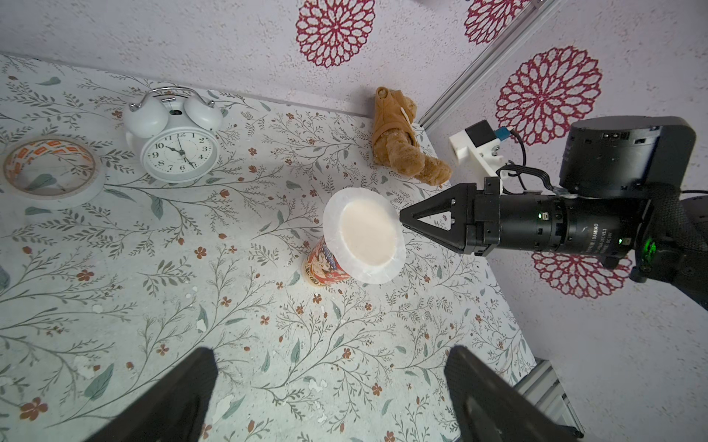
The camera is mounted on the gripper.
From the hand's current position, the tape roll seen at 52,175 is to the left.
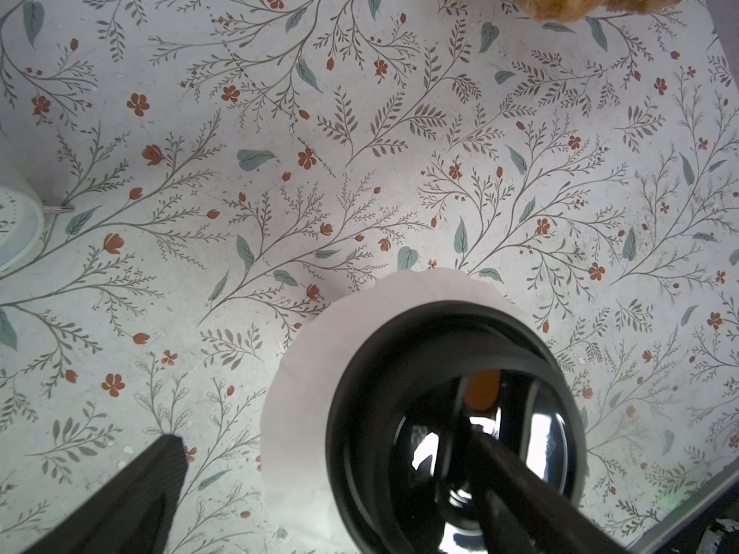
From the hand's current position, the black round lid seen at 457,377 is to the right.
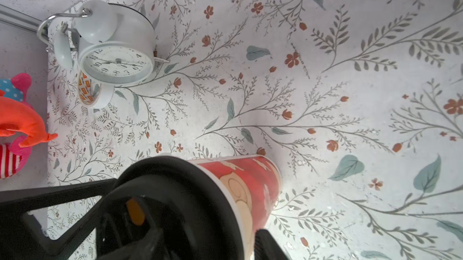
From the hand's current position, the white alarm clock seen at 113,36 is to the left.
